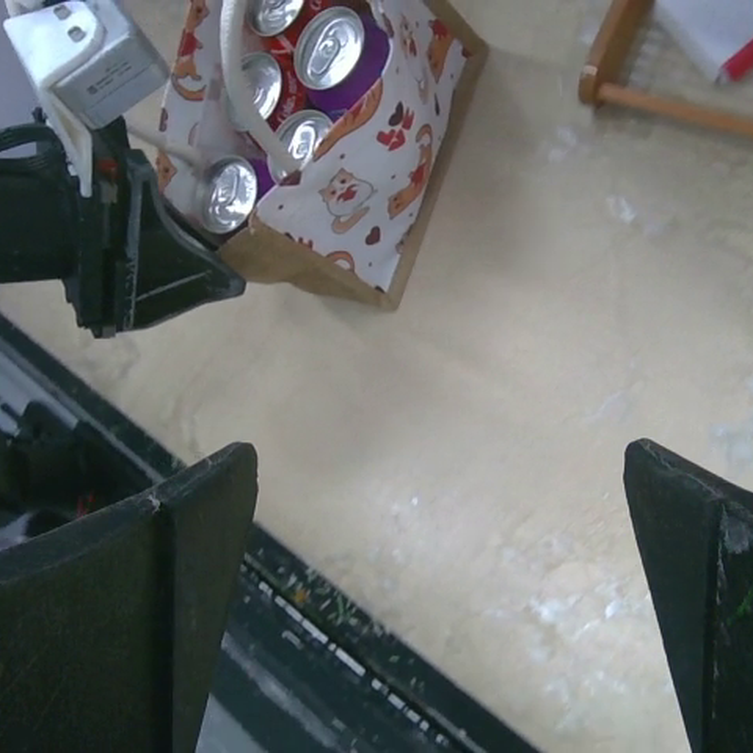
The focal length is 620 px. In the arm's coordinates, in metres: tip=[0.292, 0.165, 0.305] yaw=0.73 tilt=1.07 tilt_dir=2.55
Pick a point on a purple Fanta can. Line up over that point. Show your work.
Purple Fanta can: at (342, 54)
Going straight down, the gripper lands at: (618, 455)
Offset right in the image ≈ -0.136 m
Offset up in the image ≈ 0.245 m
Image right, in the arm's axes = (cos(yaw), sin(yaw)) = (cos(0.73), sin(0.73)) = (0.745, 0.667)
Image up, in the arm's axes = (-sin(yaw), cos(yaw)) = (-0.667, 0.745)
Move = offset right · image right + offset up · image up = -0.136 · (0.745, 0.667) + 0.245 · (-0.667, 0.745) = (-0.265, 0.092) m
New position = tip + move = (0.292, 0.165) + (-0.265, 0.092) = (0.027, 0.257) m
Length of the move = √((-0.265)² + 0.092²) = 0.281 m
Lined up to begin with (within 0.02 m)? 0.281 ≥ 0.02, so no
